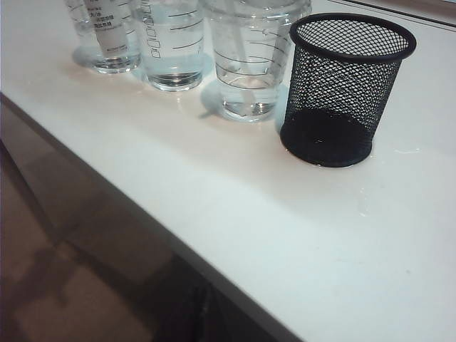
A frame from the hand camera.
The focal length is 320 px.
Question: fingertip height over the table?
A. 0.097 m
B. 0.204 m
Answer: A

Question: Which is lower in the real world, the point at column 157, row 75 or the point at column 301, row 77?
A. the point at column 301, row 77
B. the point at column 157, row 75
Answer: B

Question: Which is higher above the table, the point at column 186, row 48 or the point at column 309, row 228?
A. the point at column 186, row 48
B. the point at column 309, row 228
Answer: A

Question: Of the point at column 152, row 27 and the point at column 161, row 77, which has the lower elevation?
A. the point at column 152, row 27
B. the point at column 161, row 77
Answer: B

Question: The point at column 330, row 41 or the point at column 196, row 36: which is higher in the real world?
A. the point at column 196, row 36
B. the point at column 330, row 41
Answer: B

